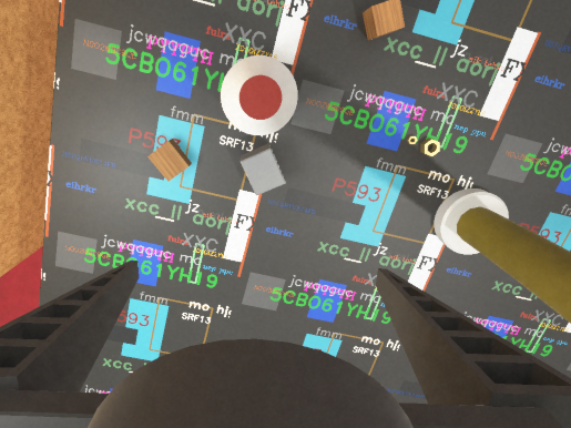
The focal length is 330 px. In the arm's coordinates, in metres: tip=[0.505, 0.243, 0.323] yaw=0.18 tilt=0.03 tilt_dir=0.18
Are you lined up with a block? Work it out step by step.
Block: pixel (262, 169)
Where the gripper would land: (255, 161)
Offset right in the image ~ 0.008 m
Offset up in the image ~ -0.010 m
Image right, in the arm's axes = (cos(yaw), sin(yaw)) = (cos(0.18), sin(0.18)) = (0.984, 0.179)
Image up, in the arm's axes = (-sin(yaw), cos(yaw)) = (-0.179, 0.984)
Move = offset right * image right + offset up * image up = 0.008 * (0.984, 0.179) + (-0.010) * (-0.179, 0.984) = (0.010, -0.008) m
Target = tip + move = (0.505, 0.243) + (0.010, -0.008) = (0.515, 0.235) m
Distance to move = sqrt(0.010**2 + (-0.008)**2) = 0.013 m
Lined up (within 0.02 m)? 0.013 < 0.02, so yes
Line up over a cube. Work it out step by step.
Cube: pixel (384, 18)
Where the gripper would land: (255, 161)
Offset right in the image ~ 0.135 m
Offset up in the image ~ 0.156 m
Image right, in the arm's axes = (cos(yaw), sin(yaw)) = (cos(0.18), sin(0.18)) = (0.984, 0.179)
Image up, in the arm's axes = (-sin(yaw), cos(yaw)) = (-0.179, 0.984)
Move = offset right * image right + offset up * image up = 0.135 * (0.984, 0.179) + 0.156 * (-0.179, 0.984) = (0.105, 0.178) m
Target = tip + move = (0.505, 0.243) + (0.105, 0.178) = (0.610, 0.421) m
Distance to move = sqrt(0.105**2 + 0.178**2) = 0.207 m
Lined up before moving (within 0.02 m)? 0.207 >= 0.02, so no
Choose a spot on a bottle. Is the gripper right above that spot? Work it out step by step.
Bottle: pixel (258, 95)
Where the gripper would land: (255, 161)
Offset right in the image ~ 0.000 m
Offset up in the image ~ 0.075 m
Image right, in the arm's axes = (cos(yaw), sin(yaw)) = (cos(0.18), sin(0.18)) = (0.984, 0.179)
Image up, in the arm's axes = (-sin(yaw), cos(yaw)) = (-0.179, 0.984)
Move = offset right * image right + offset up * image up = 0.000 * (0.984, 0.179) + 0.075 * (-0.179, 0.984) = (-0.013, 0.074) m
Target = tip + move = (0.505, 0.243) + (-0.013, 0.074) = (0.492, 0.317) m
Distance to move = sqrt((-0.013)**2 + 0.074**2) = 0.075 m
Lined up (within 0.02 m)? 0.075 >= 0.02, so no
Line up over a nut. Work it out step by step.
Nut: pixel (432, 150)
Where the gripper would land: (255, 161)
Offset right in the image ~ 0.228 m
Offset up in the image ~ 0.011 m
Image right, in the arm's axes = (cos(yaw), sin(yaw)) = (cos(0.18), sin(0.18)) = (0.984, 0.179)
Image up, in the arm's axes = (-sin(yaw), cos(yaw)) = (-0.179, 0.984)
Move = offset right * image right + offset up * image up = 0.228 * (0.984, 0.179) + 0.011 * (-0.179, 0.984) = (0.222, 0.052) m
Target = tip + move = (0.505, 0.243) + (0.222, 0.052) = (0.727, 0.295) m
Distance to move = sqrt(0.222**2 + 0.052**2) = 0.228 m
Lined up before moving (within 0.02 m)? 0.228 >= 0.02, so no
